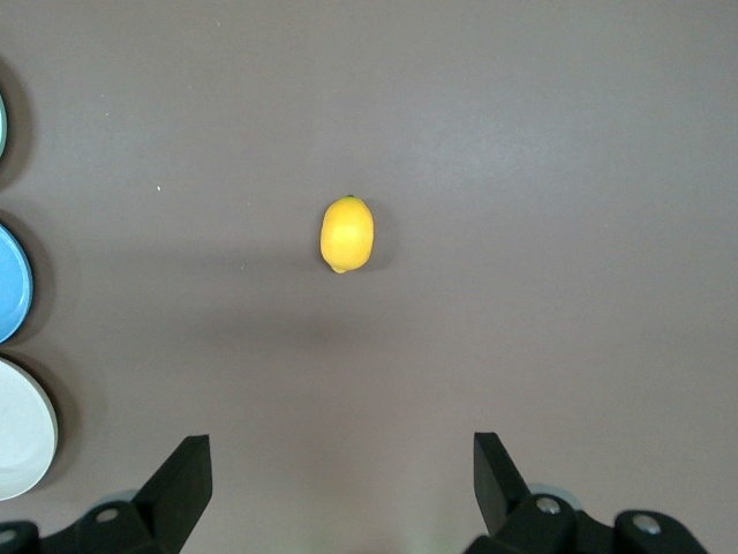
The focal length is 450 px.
<question>Okay, the spot at pixel (x=394, y=28) versus the table at (x=343, y=468): which one's closer to the camera?</question>
<answer>The spot at pixel (x=394, y=28).</answer>
<question>Find out if the spot at pixel (x=528, y=22) is farther than 0.2 meters from the camera
Return a boolean.</question>
<answer>True</answer>
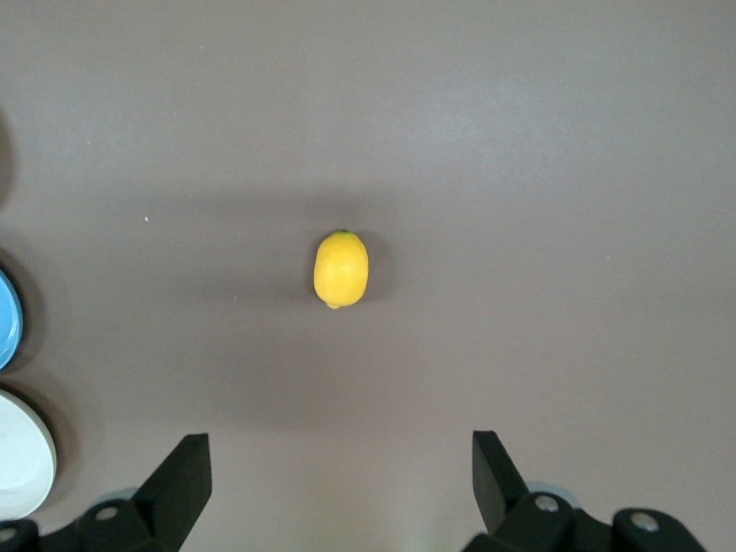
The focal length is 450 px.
<question>Find out if the lemon at (x=340, y=269) is farther than 0.4 meters from the camera
Return a boolean.</question>
<answer>True</answer>
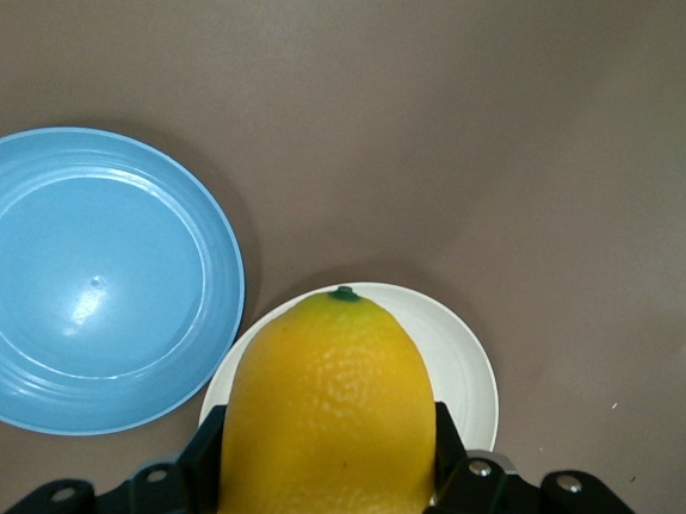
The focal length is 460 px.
<question>Find out if the spot at pixel (x=343, y=339) is farther than 0.05 meters from the camera
Return a boolean.</question>
<answer>True</answer>
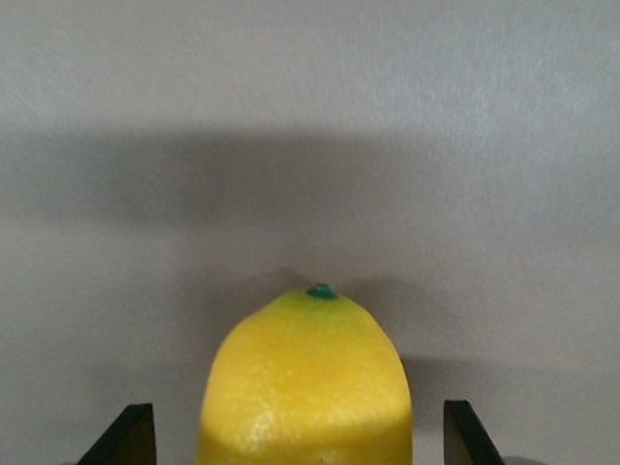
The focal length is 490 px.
<question>Find out if the lemon at (x=304, y=413) is farther than 0.3 meters from the camera
Return a boolean.</question>
<answer>False</answer>
